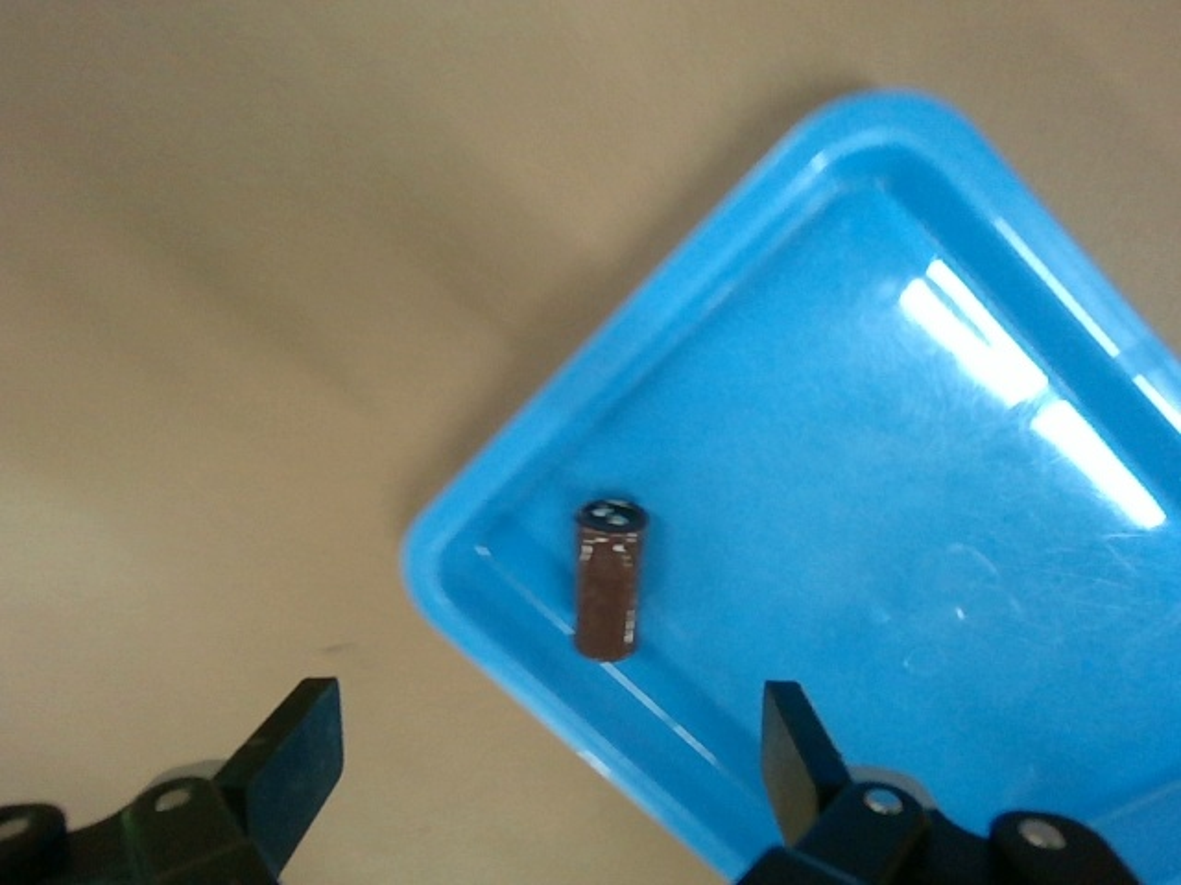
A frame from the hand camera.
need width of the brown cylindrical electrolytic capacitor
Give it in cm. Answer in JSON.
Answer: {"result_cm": 2.4}
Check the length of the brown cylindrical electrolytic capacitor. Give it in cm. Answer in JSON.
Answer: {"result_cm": 6.6}
